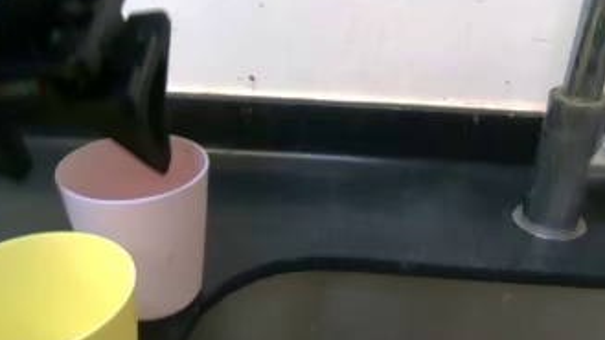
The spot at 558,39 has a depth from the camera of 46.0 cm.
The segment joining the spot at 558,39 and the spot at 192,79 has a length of 29.1 cm.
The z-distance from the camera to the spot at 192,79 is 50.6 cm.
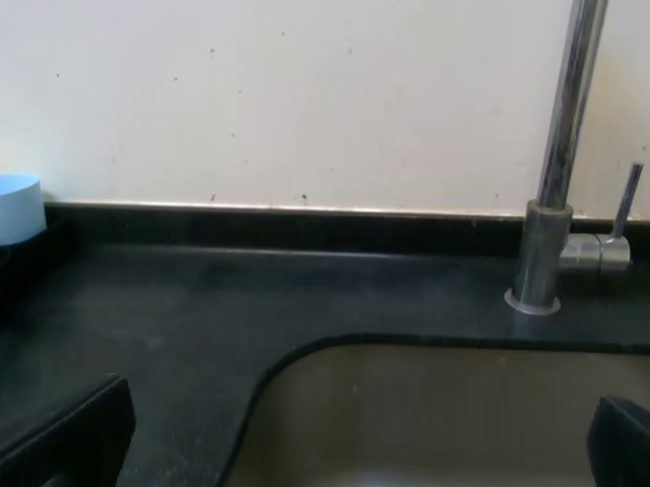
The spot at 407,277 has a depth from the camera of 46.1 cm.
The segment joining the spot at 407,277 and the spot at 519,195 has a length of 15.0 cm.
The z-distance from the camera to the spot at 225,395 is 33.3 cm.
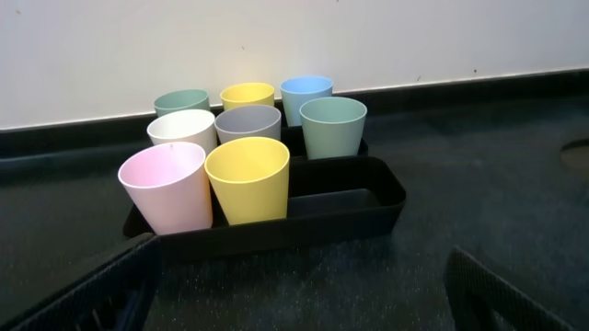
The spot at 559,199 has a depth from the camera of 32.5 cm.
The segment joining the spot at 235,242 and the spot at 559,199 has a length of 35.2 cm.
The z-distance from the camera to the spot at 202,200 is 27.1 cm.
